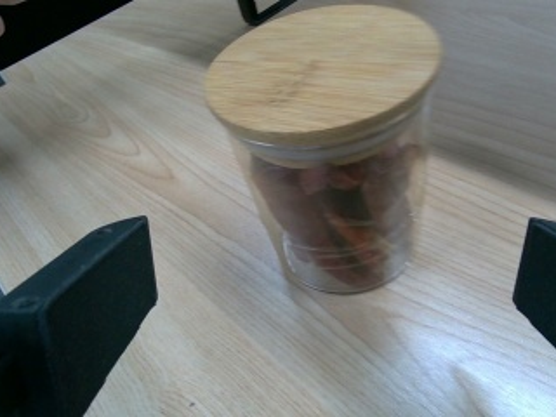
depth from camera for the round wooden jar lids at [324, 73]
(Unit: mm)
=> 82
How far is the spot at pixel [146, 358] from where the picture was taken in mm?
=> 124
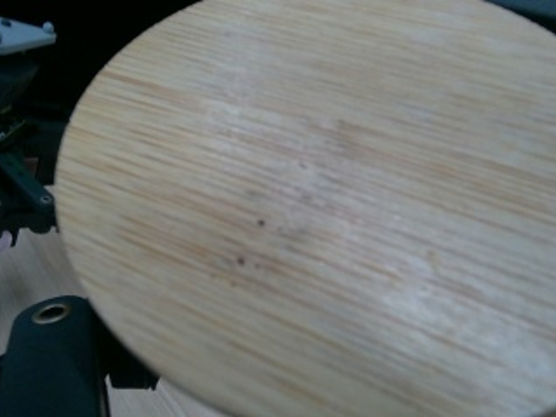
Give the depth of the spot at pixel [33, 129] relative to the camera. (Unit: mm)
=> 227
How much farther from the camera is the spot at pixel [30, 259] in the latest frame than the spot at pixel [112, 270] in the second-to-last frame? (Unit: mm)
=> 229
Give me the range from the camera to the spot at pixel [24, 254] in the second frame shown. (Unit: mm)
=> 304
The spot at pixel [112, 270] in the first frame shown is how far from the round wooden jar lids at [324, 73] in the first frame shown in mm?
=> 58
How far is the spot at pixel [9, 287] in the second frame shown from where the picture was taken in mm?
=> 282
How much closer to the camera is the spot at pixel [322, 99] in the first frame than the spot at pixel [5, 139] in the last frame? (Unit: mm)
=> 130
